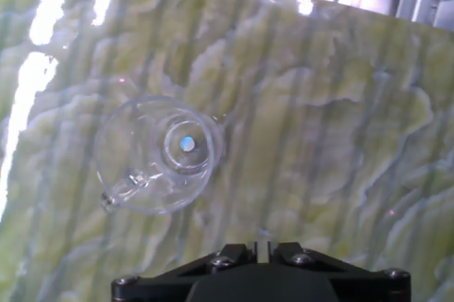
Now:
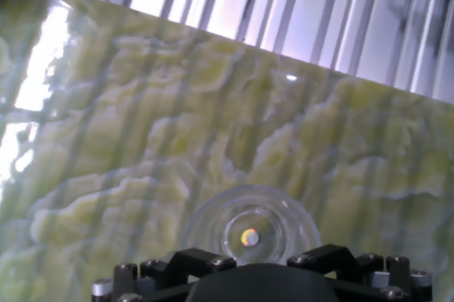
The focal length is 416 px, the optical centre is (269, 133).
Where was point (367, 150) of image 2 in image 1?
[294, 61]
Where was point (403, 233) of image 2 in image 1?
[326, 135]
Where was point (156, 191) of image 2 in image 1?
[103, 106]
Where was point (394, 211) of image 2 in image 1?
[316, 117]
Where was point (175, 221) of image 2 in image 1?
[123, 131]
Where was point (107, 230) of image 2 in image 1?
[66, 141]
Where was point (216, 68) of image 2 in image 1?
out of view
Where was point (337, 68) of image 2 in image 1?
out of view
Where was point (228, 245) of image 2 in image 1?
[169, 150]
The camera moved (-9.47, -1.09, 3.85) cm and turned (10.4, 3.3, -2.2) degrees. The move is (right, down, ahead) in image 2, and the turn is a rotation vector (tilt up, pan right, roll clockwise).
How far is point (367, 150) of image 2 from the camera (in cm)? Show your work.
Same point in image 1: (294, 61)
Lens distortion: small
With the camera's turn undone = (294, 61) rotated by (-10.4, -3.3, 2.2) degrees = (271, 138)
Disparity in x = 271 - 367 = -96 px
Pixels from centre = 271 - 269 = 2 px
Depth = (focal length · move right - pixels from centre · move ahead) / disparity = (416 · (-9.47) - 2 · 3.85) / (-96) = (-3939.52 - 7.7) / (-96) = -3947.22 / (-96) = 41.1 cm
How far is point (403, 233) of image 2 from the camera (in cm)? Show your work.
Same point in image 1: (326, 135)
Lens distortion: small
With the camera's turn undone = (326, 135) rotated by (-10.4, -3.3, 2.2) degrees = (301, 213)
Disparity in x = 301 - 403 = -102 px
Pixels from centre = 301 - 269 = 32 px
Depth = (focal length · move right - pixels from centre · move ahead) / disparity = (416 · (-9.47) - 32 · 3.85) / (-102) = (-3939.52 - 123.2) / (-102) = -4062.72 / (-102) = 39.8 cm
